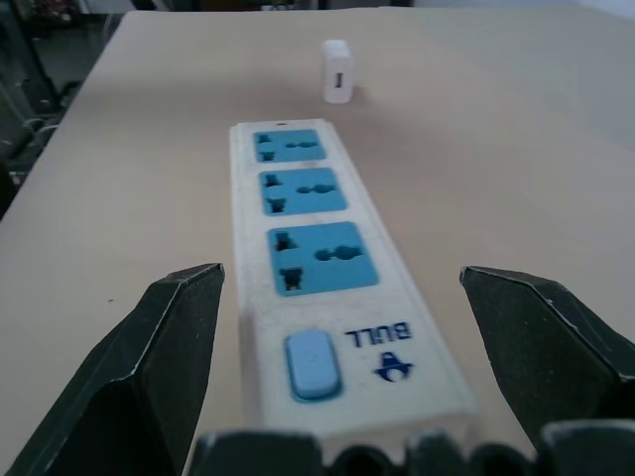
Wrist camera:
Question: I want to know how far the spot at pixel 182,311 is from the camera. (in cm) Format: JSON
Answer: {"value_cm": 7}

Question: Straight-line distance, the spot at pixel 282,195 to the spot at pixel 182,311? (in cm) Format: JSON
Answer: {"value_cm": 10}

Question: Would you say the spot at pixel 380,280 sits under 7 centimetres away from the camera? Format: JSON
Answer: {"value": false}

